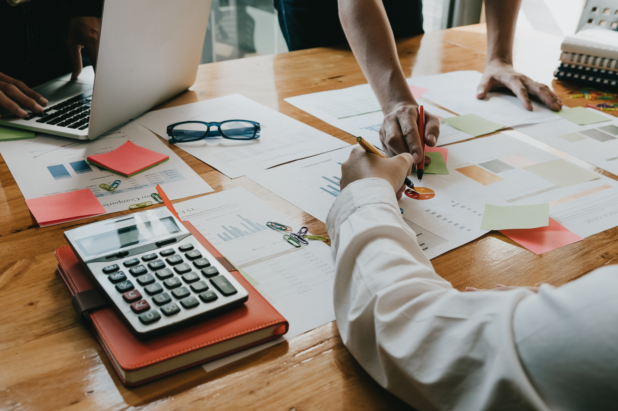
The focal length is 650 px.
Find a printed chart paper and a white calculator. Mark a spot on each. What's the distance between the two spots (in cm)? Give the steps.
Printed chart paper: pixel (416, 208), depth ≈ 79.2 cm
White calculator: pixel (154, 270), depth ≈ 58.9 cm
Gap in the image plane ≈ 27.6 cm
Depth gap = 79.2 − 58.9 = 20.3 cm
Straight-line distance = √(gap in the image plane² + depth gap²) = √(27.6² + 20.3²) = 34.3 cm
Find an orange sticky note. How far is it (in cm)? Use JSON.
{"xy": [128, 159], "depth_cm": 85.7}
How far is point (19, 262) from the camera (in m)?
0.66
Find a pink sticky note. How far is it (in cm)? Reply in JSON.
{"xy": [542, 237], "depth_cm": 74.4}
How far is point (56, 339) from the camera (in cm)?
56.9
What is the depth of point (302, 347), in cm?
58.1
